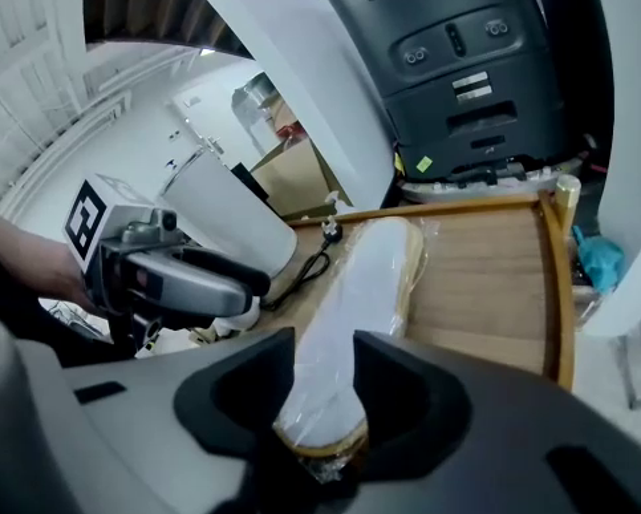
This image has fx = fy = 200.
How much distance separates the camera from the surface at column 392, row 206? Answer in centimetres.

It's about 84.5 cm away.

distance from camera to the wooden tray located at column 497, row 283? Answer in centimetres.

Looks like 14.9 cm.

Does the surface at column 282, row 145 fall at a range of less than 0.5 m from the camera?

No.

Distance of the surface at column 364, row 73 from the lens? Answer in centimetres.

Looks like 68.9 cm.

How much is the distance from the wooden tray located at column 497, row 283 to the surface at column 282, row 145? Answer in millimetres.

They're about 1302 mm apart.

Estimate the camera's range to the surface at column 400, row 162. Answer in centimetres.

Estimated at 71.7 cm.

